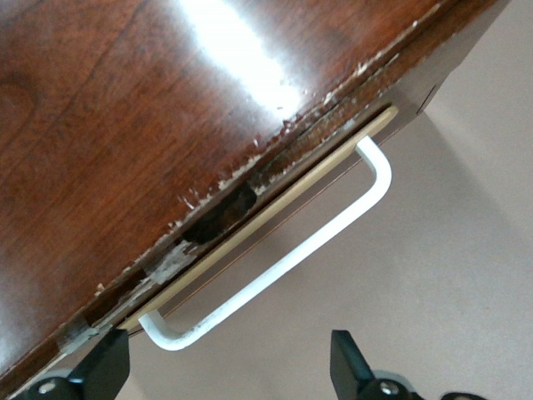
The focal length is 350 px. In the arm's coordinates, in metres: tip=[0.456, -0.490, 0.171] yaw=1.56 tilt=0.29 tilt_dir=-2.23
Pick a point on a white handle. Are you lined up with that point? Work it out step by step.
White handle: at (164, 336)
Spot straight below the gripper: (283, 295)
Offset right in the picture ≈ -0.040 m
Offset up in the picture ≈ 0.001 m
Picture right, in the arm's axes = (cos(yaw), sin(yaw)) = (cos(1.56), sin(1.56)) = (0.011, 1.000)
Picture up, in the arm's axes = (-sin(yaw), cos(yaw)) = (-1.000, 0.011)
Move = offset right * picture right + offset up * picture up = -0.040 * (0.011, 1.000) + 0.001 * (-1.000, 0.011) = (-0.001, -0.040) m
Goal = tip + move = (0.456, -0.490) + (-0.001, -0.040) = (0.455, -0.530) m
Distance to move = sqrt((-0.001)^2 + (-0.040)^2) = 0.040 m
Lined up (within 0.02 m)? 0.040 >= 0.02, so no
